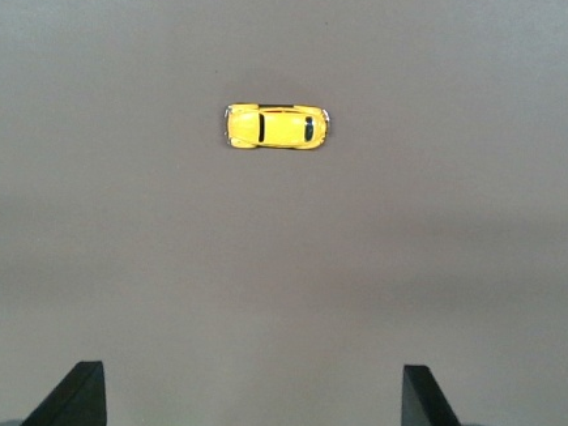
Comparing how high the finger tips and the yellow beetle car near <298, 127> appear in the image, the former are lower.
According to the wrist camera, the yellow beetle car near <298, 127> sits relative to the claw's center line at 8.4 centimetres up.
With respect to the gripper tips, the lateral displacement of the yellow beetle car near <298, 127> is 2.1 centimetres right.
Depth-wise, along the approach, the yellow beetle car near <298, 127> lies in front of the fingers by 38.5 centimetres.
